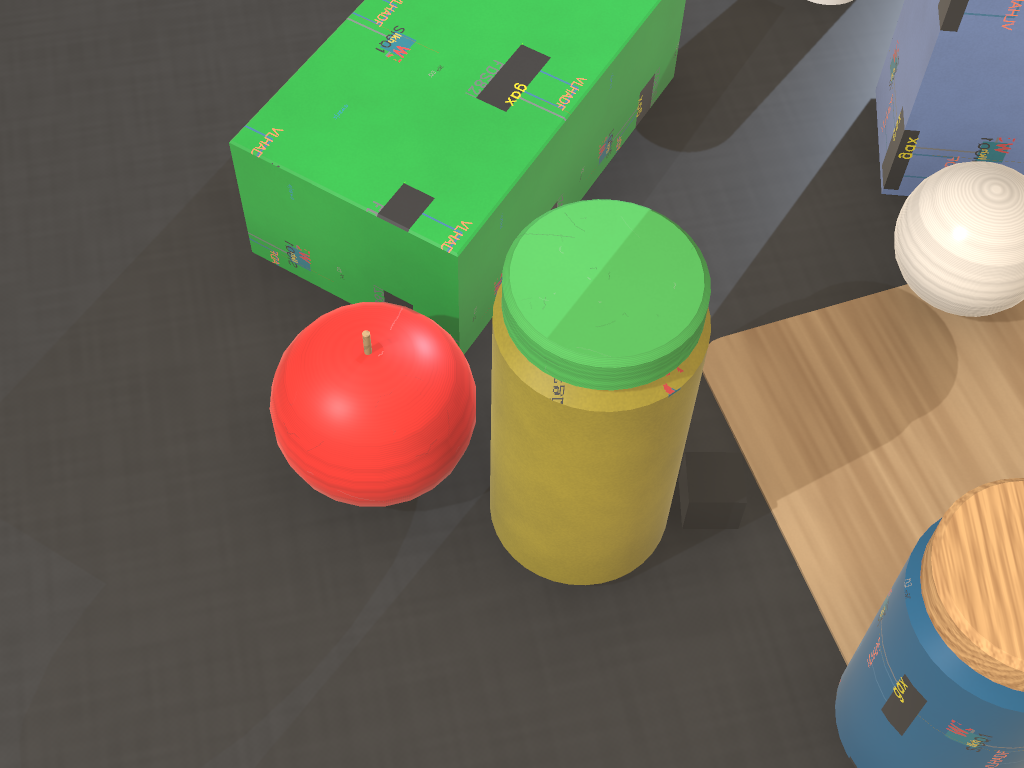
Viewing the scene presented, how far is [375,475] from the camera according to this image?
0.469m

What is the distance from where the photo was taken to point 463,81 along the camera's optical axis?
531 millimetres

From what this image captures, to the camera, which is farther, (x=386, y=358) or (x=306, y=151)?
(x=306, y=151)

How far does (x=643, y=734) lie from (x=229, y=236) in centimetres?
25.0

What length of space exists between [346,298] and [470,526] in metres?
0.106

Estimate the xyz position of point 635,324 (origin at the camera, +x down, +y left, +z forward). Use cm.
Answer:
(-1.6, -3.2, 38.6)

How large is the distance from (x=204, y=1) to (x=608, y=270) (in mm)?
323

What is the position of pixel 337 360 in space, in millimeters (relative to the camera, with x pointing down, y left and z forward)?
(-7, 55, 467)

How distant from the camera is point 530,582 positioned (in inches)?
19.51

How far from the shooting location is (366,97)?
0.526m

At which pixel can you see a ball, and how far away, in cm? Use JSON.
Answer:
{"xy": [964, 239], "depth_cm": 51.4}

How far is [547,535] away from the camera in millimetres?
464

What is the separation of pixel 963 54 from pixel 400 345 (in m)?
0.227

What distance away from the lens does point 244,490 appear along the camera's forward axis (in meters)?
0.512

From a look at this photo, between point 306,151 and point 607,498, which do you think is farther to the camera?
point 306,151

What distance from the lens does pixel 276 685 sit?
1.556 feet

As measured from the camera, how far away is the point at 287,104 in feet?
1.717
